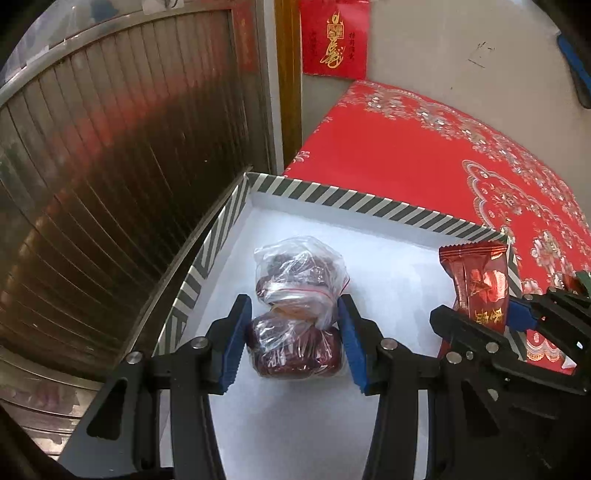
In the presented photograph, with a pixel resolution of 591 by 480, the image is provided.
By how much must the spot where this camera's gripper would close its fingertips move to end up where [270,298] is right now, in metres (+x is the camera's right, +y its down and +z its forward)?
(-0.010, -0.009, -0.028)

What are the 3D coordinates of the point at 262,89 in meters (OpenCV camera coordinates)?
(-0.075, -0.387, 0.471)

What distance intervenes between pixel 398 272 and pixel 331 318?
7.5 centimetres

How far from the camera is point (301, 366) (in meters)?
0.090

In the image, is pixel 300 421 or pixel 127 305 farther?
pixel 127 305

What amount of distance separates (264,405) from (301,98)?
27.68 inches

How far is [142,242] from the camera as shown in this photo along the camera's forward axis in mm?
307

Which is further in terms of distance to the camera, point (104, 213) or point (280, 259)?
point (104, 213)

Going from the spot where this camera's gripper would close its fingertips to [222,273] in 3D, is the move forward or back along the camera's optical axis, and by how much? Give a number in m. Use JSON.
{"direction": "forward", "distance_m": 0.019}

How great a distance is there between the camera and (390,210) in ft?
0.482

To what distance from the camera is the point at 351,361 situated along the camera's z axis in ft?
0.274

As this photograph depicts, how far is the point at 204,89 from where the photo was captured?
310mm

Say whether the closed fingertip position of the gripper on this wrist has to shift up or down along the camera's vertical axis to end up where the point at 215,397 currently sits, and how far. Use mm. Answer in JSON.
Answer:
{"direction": "down", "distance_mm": 56}

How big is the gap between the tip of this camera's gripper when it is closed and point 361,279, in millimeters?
52

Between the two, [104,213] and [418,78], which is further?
[418,78]

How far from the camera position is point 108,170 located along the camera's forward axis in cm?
20.8

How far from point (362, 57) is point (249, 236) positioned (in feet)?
1.799

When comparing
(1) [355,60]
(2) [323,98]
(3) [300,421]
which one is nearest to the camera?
(3) [300,421]

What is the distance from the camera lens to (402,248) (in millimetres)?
160

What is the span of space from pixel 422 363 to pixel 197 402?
7.8cm

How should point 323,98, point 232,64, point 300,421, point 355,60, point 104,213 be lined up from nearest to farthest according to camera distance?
1. point 300,421
2. point 104,213
3. point 232,64
4. point 355,60
5. point 323,98

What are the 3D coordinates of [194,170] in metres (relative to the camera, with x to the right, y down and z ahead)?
(-0.181, -0.134, 0.375)

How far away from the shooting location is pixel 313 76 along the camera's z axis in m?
0.505

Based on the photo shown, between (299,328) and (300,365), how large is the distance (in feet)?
0.056

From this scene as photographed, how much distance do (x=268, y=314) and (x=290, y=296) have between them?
0.046 feet

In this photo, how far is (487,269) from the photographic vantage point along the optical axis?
9.6 cm

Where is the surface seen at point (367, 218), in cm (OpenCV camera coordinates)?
(5.4, -1.8, 15.8)
